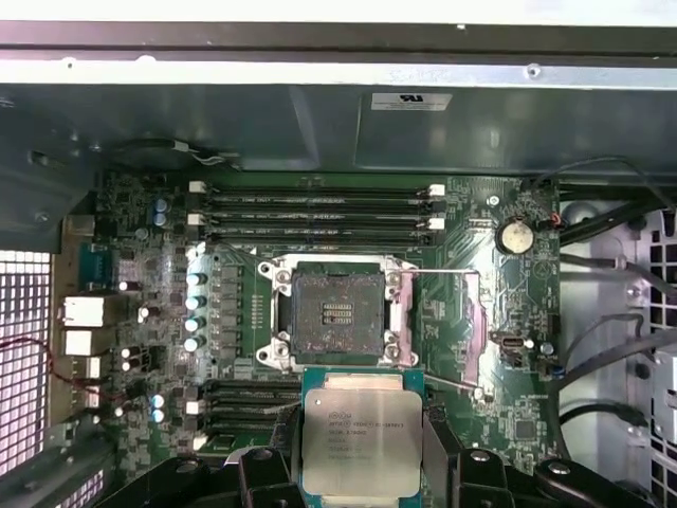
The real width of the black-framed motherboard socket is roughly 5.8 centimeters.
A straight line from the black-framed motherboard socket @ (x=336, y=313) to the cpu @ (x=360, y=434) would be 12.1 centimeters long.
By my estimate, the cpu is 15.0 centimeters from the camera.
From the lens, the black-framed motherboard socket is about 26.8 centimeters away.
